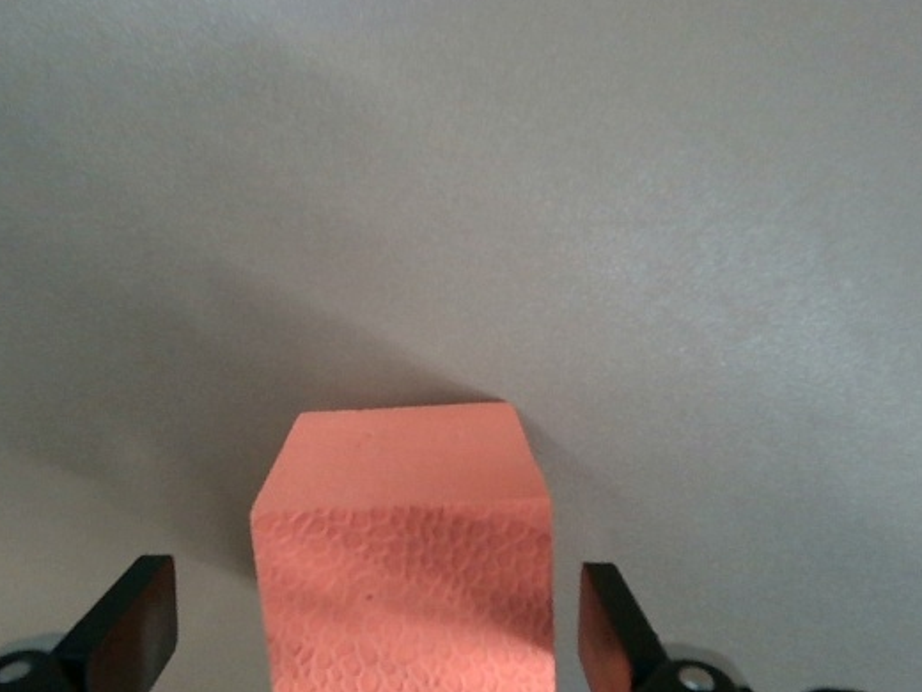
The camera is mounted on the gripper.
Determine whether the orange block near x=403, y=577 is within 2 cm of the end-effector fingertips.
no
